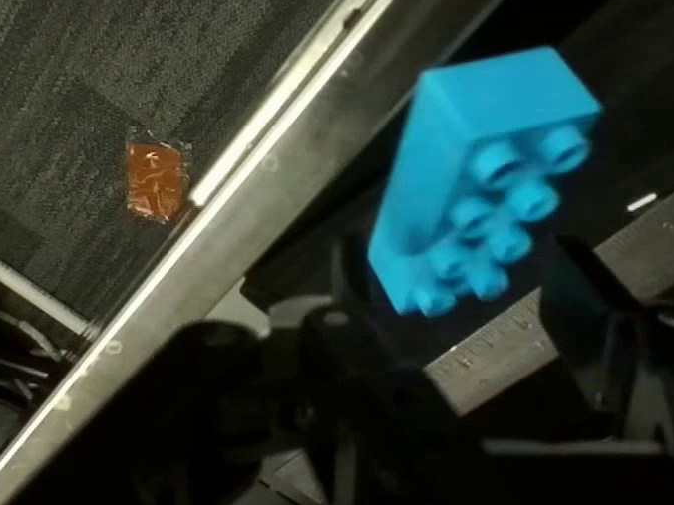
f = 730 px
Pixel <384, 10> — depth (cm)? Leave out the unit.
14.1
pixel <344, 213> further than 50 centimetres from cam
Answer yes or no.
No.
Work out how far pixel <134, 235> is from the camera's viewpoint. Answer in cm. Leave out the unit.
135.2
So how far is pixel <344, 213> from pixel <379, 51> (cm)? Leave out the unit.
7.3
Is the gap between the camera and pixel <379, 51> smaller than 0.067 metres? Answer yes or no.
No.
